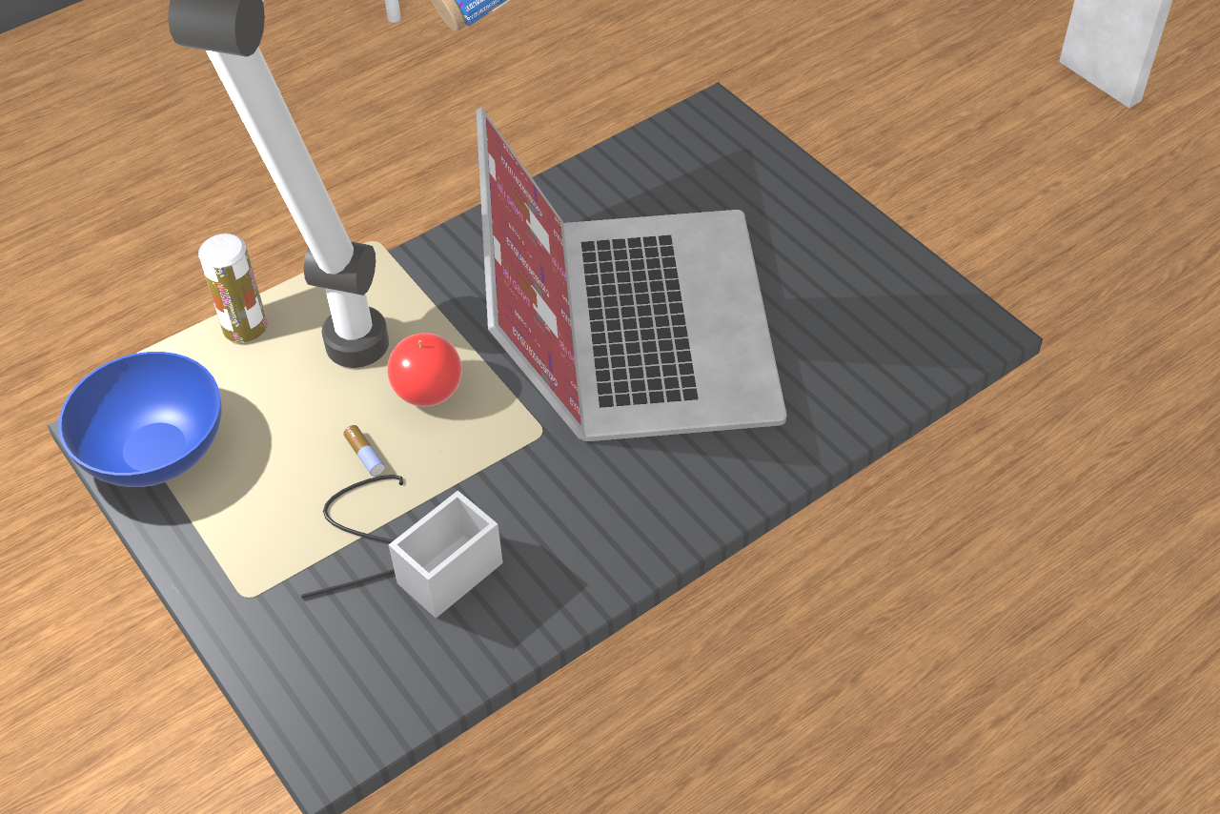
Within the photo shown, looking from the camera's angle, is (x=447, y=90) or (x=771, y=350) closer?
(x=771, y=350)

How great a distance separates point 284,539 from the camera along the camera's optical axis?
1638 mm

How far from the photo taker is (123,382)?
1.731 metres

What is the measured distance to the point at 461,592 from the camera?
1.584 meters

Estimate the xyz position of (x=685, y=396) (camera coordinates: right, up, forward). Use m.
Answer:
(0.085, 0.011, 1.735)

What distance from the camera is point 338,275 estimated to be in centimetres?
168.0

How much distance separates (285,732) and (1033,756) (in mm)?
1145

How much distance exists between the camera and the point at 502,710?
223.4 centimetres

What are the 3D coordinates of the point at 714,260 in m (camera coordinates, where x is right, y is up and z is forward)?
(0.126, 0.177, 1.871)

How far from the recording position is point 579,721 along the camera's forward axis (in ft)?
7.285

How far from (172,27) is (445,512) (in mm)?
547

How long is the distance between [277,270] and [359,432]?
1.180m

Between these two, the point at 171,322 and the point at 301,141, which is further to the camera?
the point at 171,322

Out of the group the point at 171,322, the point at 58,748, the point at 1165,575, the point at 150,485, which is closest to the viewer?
the point at 150,485

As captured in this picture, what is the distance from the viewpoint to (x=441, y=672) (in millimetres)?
1534

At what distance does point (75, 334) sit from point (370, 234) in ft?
1.801

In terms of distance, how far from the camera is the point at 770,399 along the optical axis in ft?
5.681
